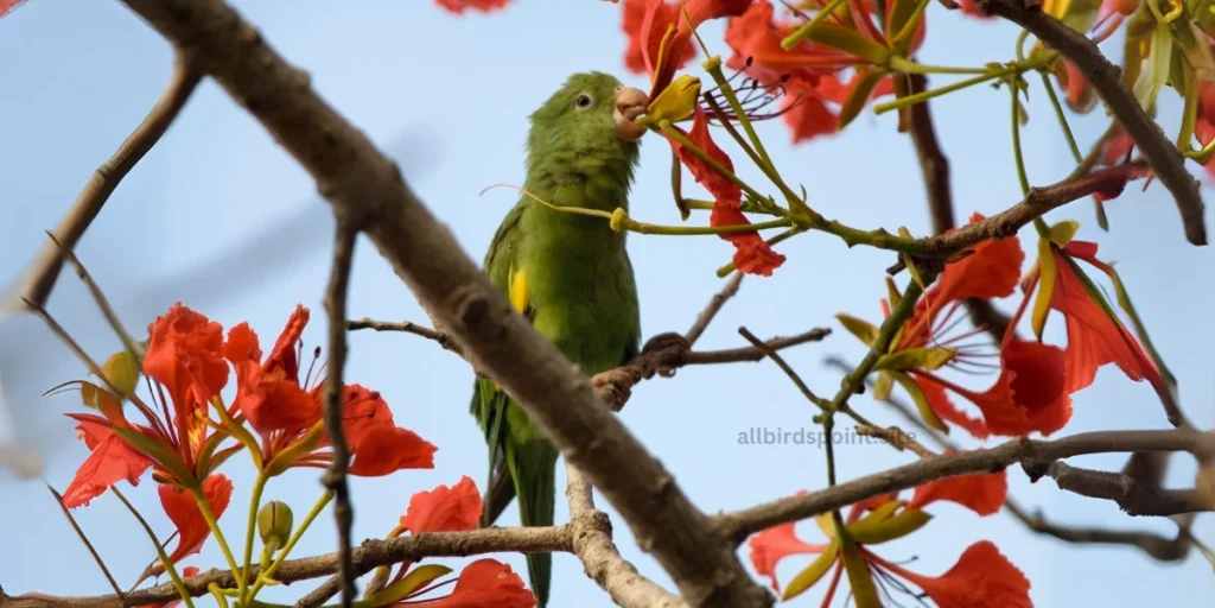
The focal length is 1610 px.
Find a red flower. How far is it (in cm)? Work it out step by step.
Position in the image: (304, 410)
Endpoints: (226, 354), (431, 466)
Size in the image = √((431 - 226)² + (466 - 354)²) = 234 px
Actual size ≈ 9.2 cm
Distance = focal length × actual size / size in the image = 1610 × 9.2 / 234 = 63.3 cm
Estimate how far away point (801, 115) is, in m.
0.805
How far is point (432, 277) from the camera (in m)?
0.495
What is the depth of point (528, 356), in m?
0.509
